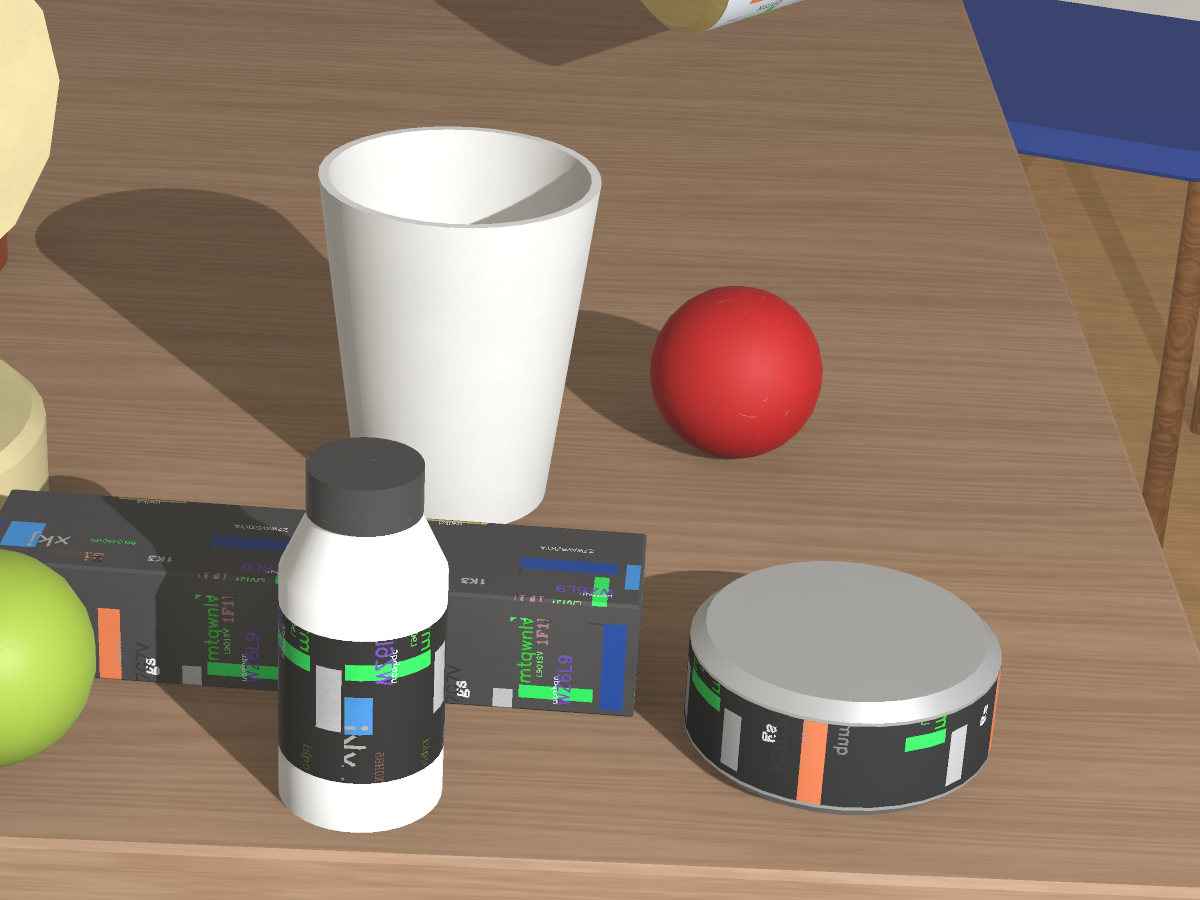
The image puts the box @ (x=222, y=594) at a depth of 0.793 meters.
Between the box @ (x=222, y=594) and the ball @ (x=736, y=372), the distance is 0.204 meters.
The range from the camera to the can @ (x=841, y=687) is 0.755 meters.
